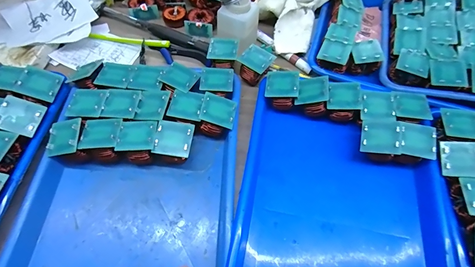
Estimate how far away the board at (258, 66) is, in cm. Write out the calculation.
Opposite edges: (266, 50), (243, 79)
True span ≈ 6.0 cm
Span in the image = √((266 − 243)² + (79 − 50)²) = 37 px
Focal length ≈ 280 px
Distance from the camera = focal length × true span ÷ span in the image = 280 × 6.0 ÷ 37 = 45.4 cm
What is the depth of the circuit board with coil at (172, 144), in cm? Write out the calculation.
Opposite edges: (177, 122), (169, 162)
True span ≈ 5.5 cm
Span in the image = √((177 − 169)² + (162 − 122)²) = 41 px
Distance from the camera = focal length × true span ÷ span in the image = 280 × 5.5 ÷ 41 = 37.6 cm
